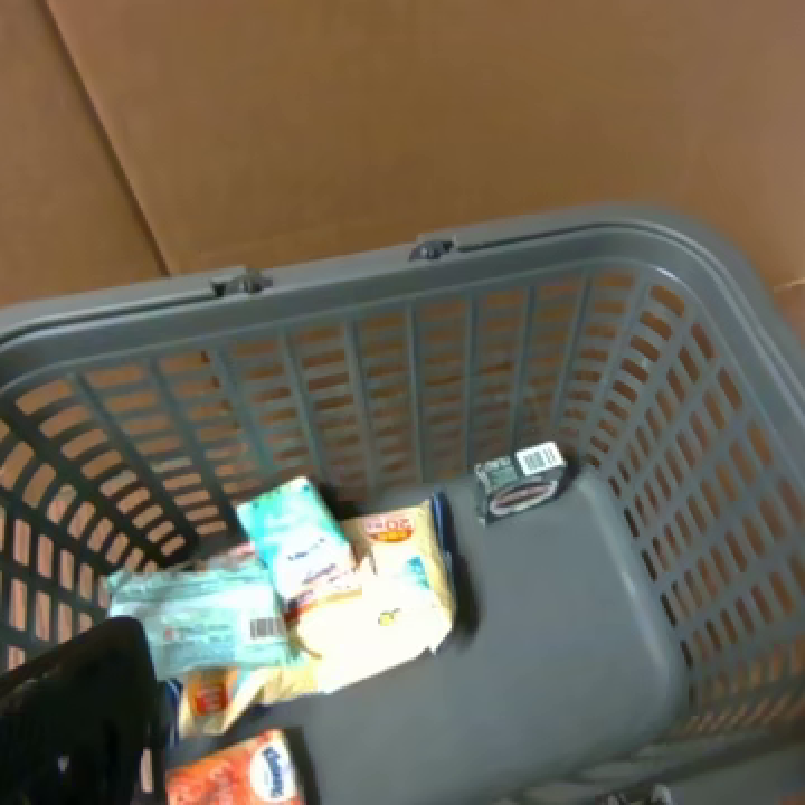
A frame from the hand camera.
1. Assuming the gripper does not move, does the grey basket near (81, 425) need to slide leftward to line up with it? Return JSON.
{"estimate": false}
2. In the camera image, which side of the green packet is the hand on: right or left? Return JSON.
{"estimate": "right"}
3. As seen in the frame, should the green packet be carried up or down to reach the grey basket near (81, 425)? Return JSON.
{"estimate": "up"}
